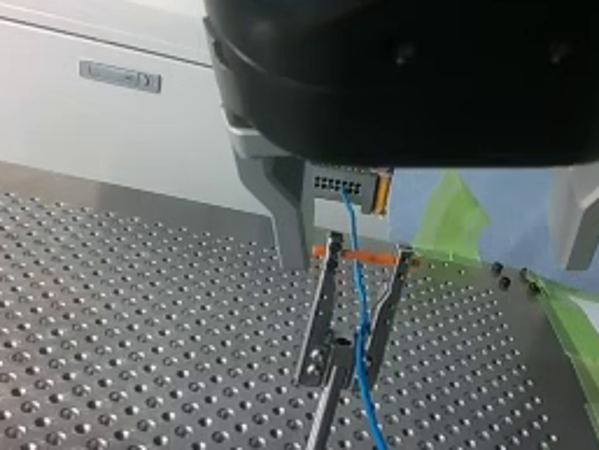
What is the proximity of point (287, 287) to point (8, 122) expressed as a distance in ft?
2.30

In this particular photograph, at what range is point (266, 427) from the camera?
1.350 ft

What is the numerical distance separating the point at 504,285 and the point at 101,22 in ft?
2.30

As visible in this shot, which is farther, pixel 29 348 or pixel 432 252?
pixel 432 252

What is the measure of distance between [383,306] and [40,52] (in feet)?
3.06

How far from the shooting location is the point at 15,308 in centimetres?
47.3

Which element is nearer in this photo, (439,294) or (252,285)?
(252,285)

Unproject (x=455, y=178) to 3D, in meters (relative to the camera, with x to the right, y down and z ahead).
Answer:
(0.158, -0.047, 0.706)

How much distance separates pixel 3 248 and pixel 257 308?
187 mm

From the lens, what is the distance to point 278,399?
435 millimetres

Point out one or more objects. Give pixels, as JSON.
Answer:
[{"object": "connector", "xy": [348, 187]}, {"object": "cable", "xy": [367, 395]}]

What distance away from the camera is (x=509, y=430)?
1.473 feet

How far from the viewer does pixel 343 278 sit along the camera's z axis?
0.60 m

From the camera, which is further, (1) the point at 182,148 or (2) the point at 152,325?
(1) the point at 182,148

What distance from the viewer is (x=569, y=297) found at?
2.209ft

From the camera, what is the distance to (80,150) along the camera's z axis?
110.6 centimetres

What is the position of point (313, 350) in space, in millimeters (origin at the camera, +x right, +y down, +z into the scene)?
(5, 49, 273)

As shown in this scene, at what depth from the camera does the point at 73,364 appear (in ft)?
1.42
